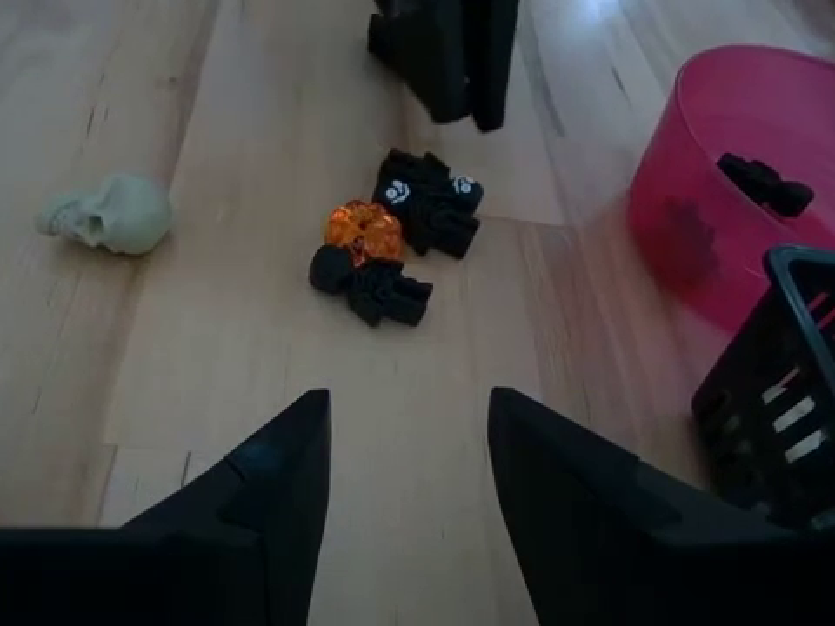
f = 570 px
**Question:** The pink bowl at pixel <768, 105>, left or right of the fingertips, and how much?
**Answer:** 5.9 in to the right

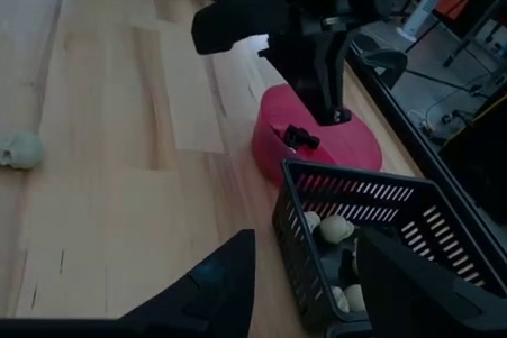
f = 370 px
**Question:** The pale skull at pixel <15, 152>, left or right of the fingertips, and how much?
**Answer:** 6.2 in to the left

